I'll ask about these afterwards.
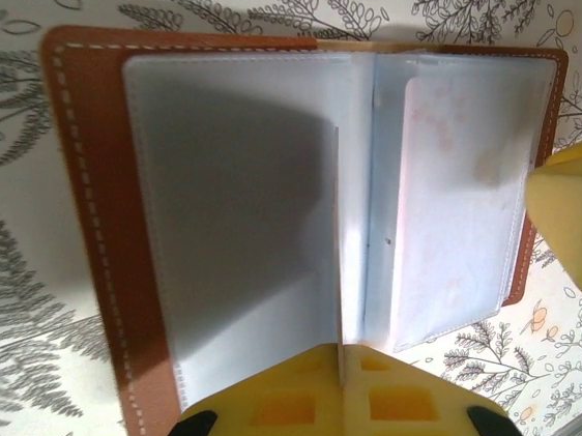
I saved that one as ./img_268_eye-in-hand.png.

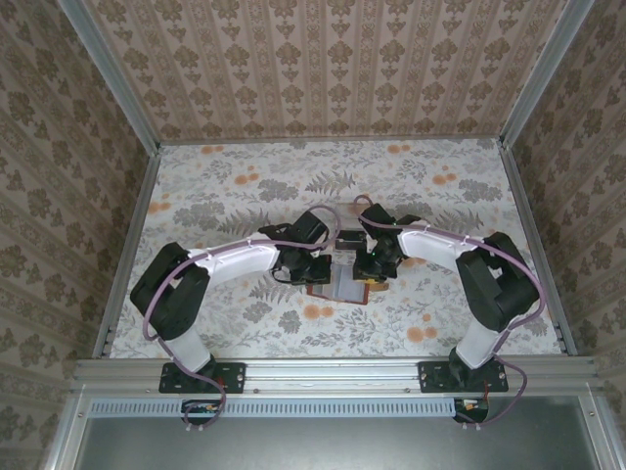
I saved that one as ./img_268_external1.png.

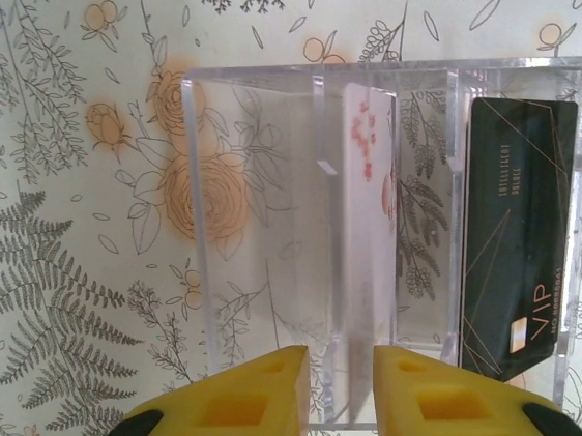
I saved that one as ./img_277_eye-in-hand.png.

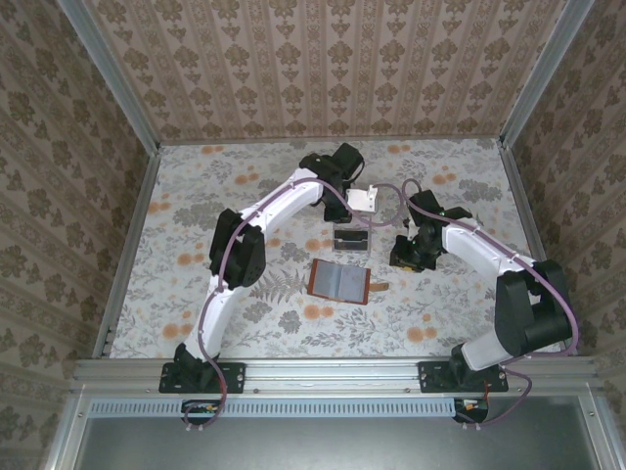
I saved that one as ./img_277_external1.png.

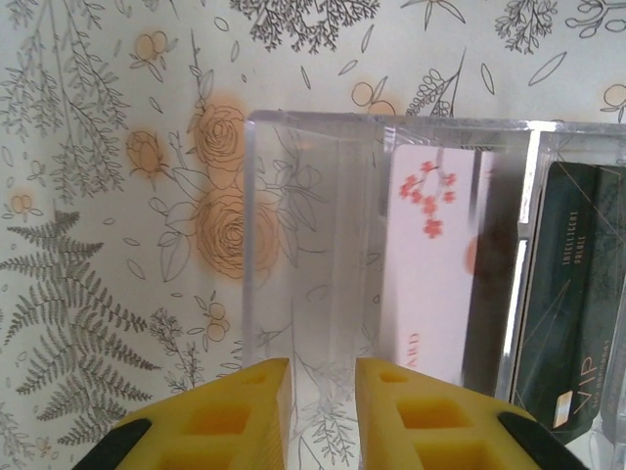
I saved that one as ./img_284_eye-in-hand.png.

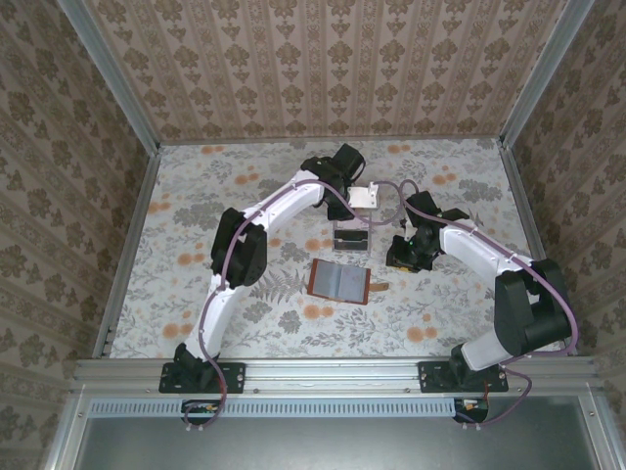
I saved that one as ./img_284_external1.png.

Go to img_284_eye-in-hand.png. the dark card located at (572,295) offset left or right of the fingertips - Right by 7.1 cm
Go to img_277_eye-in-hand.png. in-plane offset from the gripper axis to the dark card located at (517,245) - Right by 5.4 cm, then up by 1.0 cm
